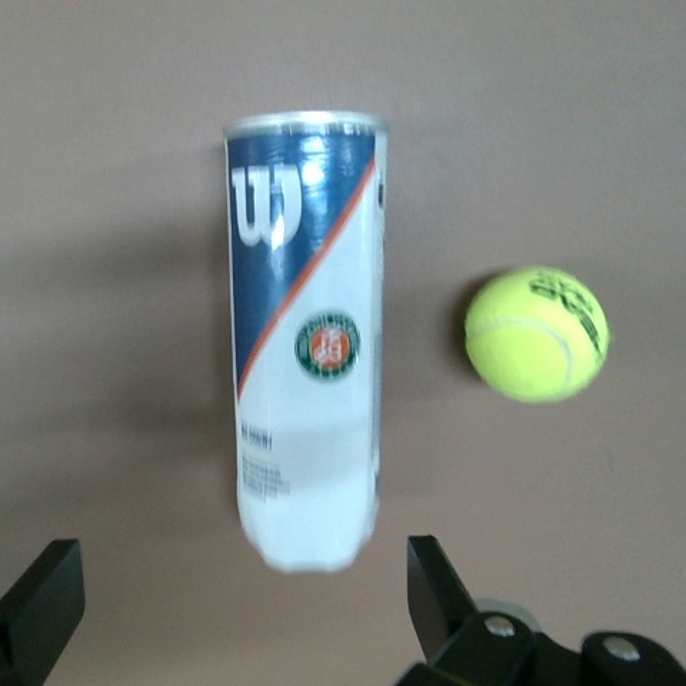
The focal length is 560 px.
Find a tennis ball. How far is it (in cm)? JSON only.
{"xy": [538, 329], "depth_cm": 25.2}
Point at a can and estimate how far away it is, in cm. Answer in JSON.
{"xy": [305, 170], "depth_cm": 21.7}
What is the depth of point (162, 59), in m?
0.274
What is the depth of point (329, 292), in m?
0.229
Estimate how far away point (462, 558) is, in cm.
34.4
